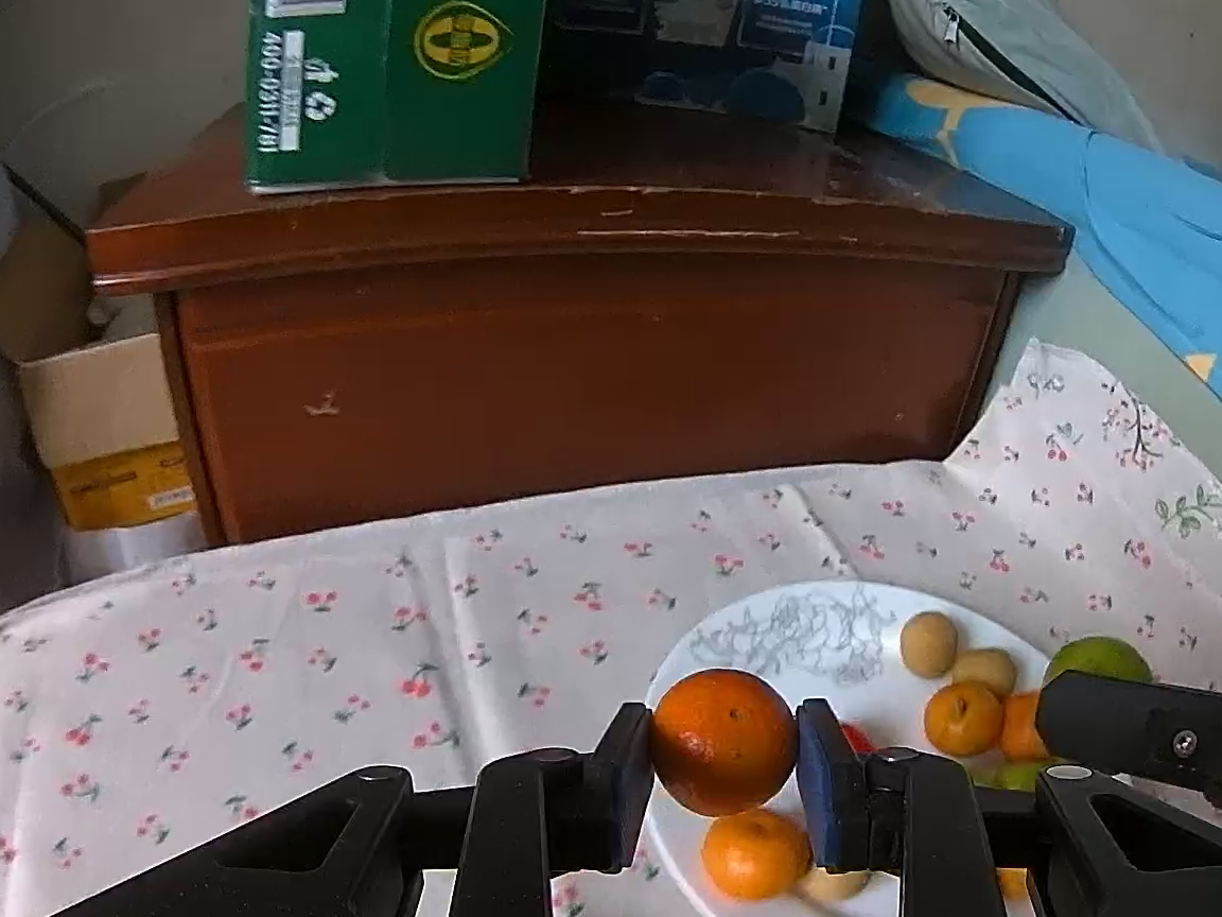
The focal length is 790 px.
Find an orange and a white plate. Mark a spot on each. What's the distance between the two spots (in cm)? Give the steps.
Orange: at (720, 742), depth ~ 13.5 cm
White plate: at (826, 641), depth ~ 34.5 cm
Gap across the image ~ 4.5 cm
Depth gap = 34.5 - 13.5 = 21.0 cm
Distance = sqrt(gap across the image**2 + depth gap**2) = sqrt(4.5**2 + 21.0**2) = 21.5 cm
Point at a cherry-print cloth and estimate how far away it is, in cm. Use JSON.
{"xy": [125, 717], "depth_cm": 24.6}
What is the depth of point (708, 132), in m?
0.439
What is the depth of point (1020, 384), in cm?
44.4
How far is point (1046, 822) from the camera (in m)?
0.088
